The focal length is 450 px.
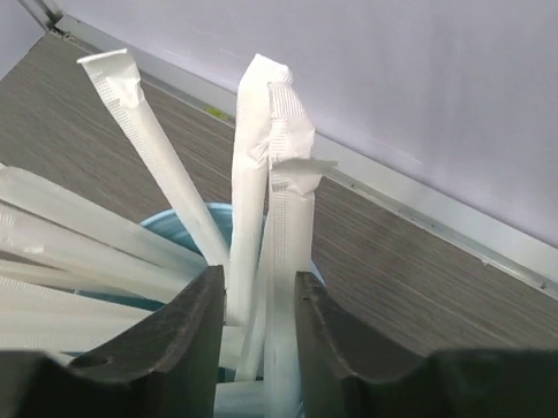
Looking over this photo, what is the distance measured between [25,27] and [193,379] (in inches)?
26.13

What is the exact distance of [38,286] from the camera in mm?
149

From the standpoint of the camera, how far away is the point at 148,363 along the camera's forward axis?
0.071 metres

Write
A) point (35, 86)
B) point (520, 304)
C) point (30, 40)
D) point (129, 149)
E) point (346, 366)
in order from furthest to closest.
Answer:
point (30, 40) → point (35, 86) → point (129, 149) → point (520, 304) → point (346, 366)

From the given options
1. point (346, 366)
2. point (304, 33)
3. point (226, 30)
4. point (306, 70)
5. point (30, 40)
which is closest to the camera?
point (346, 366)

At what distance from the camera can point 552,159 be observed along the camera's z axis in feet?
0.786

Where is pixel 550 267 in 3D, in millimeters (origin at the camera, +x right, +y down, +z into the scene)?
(169, 37, 282)

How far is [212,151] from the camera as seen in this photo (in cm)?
39.2

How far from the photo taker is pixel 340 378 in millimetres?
61

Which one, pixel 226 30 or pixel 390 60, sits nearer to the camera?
pixel 390 60

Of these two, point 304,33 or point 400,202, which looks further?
point 400,202

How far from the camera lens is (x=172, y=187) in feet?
0.544

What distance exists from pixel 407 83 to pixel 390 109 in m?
0.034

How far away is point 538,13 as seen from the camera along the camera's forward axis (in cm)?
18.1

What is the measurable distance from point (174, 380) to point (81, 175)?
0.403 meters

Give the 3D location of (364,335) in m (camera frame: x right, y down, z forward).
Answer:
(0.017, 0.025, 0.090)

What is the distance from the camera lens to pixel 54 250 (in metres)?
0.150

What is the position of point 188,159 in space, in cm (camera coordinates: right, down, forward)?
(-7.9, -4.3, 39.5)

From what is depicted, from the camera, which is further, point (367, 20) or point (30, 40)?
point (30, 40)

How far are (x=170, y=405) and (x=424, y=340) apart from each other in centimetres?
24.3

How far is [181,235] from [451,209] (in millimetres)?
212

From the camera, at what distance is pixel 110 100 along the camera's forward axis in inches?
5.80

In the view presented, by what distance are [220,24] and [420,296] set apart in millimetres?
249
